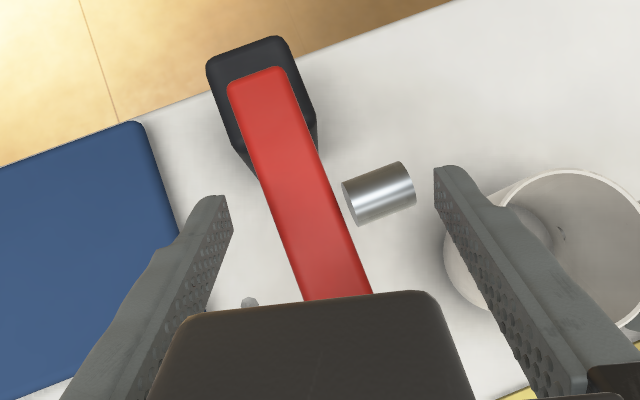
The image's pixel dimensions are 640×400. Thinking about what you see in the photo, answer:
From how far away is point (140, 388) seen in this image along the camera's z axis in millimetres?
88

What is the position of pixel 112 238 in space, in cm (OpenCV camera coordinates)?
(-14.5, 2.7, 29.7)

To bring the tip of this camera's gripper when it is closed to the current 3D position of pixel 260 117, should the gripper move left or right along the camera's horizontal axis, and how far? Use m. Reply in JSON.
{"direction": "left", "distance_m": 0.031}

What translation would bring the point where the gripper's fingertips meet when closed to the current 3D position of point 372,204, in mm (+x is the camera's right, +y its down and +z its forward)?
(19, 2, 17)

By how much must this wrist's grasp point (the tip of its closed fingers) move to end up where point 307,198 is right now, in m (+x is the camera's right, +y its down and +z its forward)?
(-0.010, -0.001, 0.021)

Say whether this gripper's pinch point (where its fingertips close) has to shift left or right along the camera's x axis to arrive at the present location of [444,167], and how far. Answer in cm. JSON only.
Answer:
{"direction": "right", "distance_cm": 4.3}

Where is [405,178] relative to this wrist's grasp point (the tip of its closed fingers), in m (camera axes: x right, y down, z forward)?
(0.033, -0.009, 0.018)

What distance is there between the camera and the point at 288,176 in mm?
191

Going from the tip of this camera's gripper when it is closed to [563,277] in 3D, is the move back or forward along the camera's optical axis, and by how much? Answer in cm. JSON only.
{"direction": "back", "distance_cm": 7.3}

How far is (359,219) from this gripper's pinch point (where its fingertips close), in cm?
2.5

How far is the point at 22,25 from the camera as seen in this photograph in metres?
1.32

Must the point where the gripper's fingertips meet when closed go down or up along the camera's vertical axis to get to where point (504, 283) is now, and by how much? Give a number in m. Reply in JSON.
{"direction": "down", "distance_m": 0.020}

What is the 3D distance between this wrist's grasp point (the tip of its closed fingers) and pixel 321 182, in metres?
0.02

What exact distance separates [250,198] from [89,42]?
4.211ft

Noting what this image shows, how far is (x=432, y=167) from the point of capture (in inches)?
12.62

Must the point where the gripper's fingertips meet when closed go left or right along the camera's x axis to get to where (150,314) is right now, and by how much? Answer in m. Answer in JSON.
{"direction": "left", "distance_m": 0.045}

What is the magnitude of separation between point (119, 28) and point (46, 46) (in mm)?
229

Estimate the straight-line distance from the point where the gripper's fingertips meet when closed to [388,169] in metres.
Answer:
0.04

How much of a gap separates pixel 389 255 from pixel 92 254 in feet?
0.69

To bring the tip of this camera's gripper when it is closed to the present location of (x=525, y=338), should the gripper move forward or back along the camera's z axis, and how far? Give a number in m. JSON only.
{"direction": "back", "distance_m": 0.078}
